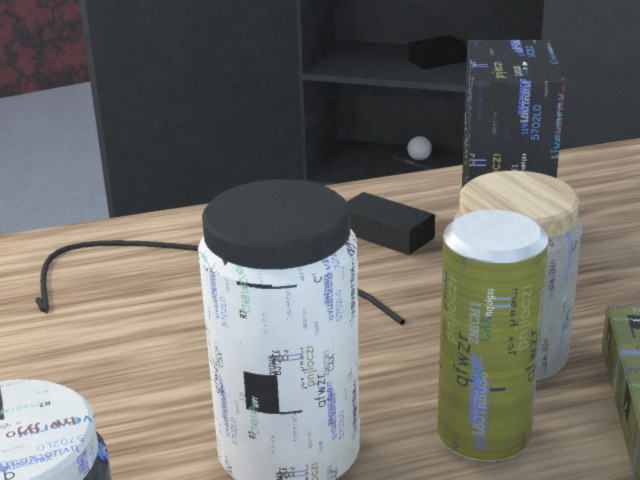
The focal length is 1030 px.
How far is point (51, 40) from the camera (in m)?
3.104
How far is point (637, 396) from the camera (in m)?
0.565
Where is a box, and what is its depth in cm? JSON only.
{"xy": [390, 223], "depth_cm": 77.8}
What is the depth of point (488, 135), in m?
0.695
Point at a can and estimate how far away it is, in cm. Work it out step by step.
Location: (490, 333)
Endpoints: (487, 461), (496, 210)
Apparent size = sqrt((496 - 487)**2 + (461 - 210)**2) = 251 px
Actual size ~ 13.9 cm
Depth = focal length * actual size / apparent size = 1030 * 13.9 / 251 = 57.0 cm
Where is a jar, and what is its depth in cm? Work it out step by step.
Location: (282, 329)
Endpoints: (206, 330), (357, 328)
Apparent size = sqrt((357 - 206)**2 + (330 - 328)**2) = 151 px
Actual size ~ 7.7 cm
Depth = focal length * actual size / apparent size = 1030 * 7.7 / 151 = 52.5 cm
